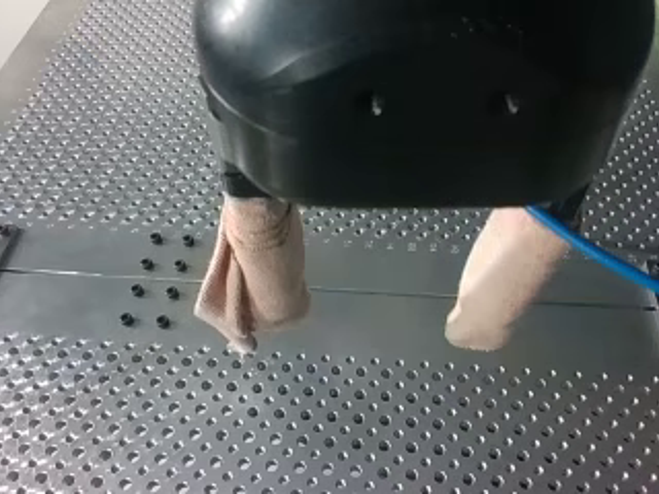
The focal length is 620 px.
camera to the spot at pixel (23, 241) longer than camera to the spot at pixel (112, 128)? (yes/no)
No
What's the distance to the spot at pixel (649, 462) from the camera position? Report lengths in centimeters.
43.9 centimetres
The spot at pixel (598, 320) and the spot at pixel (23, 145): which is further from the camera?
The spot at pixel (23, 145)
